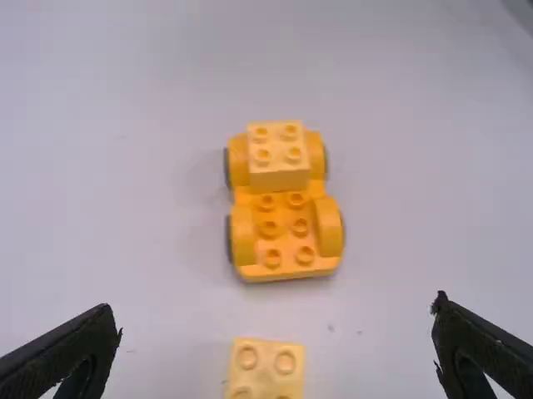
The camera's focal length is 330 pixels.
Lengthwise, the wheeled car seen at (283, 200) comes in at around 3.5 in.
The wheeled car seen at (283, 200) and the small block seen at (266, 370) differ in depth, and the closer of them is the small block.
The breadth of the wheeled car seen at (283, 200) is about 2.2 in.
